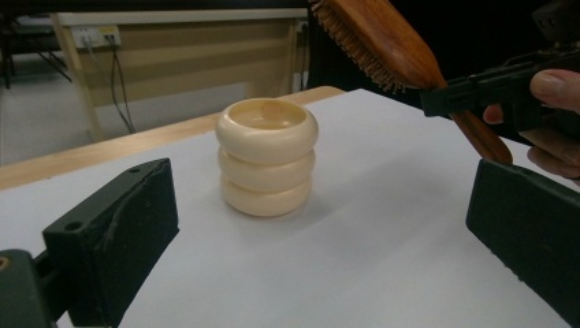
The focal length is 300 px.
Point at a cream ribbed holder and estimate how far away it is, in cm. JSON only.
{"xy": [286, 133], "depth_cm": 26.7}
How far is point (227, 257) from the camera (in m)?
0.268
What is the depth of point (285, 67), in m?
1.929
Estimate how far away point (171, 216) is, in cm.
8.7
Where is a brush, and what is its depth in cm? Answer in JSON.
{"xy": [370, 29], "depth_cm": 23.7}
